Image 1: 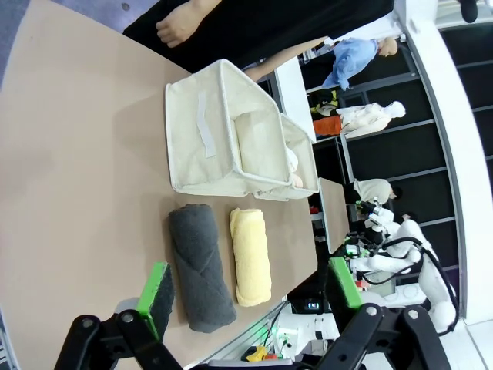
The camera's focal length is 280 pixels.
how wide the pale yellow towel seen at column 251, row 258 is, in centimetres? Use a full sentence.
Width-wise, the pale yellow towel seen at column 251, row 258 comes in at 7.3 cm.
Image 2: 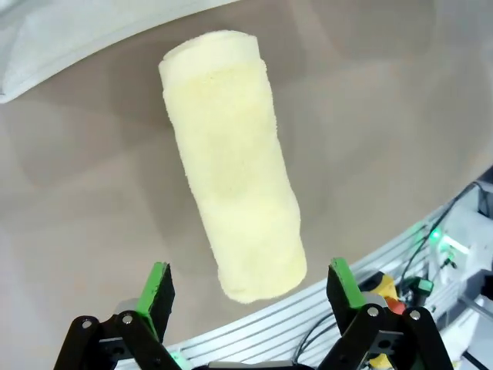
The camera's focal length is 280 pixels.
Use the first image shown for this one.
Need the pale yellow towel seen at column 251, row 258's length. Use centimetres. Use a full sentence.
Physically, the pale yellow towel seen at column 251, row 258 is about 20.9 cm in length.
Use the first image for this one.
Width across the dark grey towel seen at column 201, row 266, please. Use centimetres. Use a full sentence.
The real width of the dark grey towel seen at column 201, row 266 is roughly 7.4 cm.
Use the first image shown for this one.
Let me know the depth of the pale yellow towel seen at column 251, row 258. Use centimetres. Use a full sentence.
The distance between the lens and the pale yellow towel seen at column 251, row 258 is 58.2 cm.
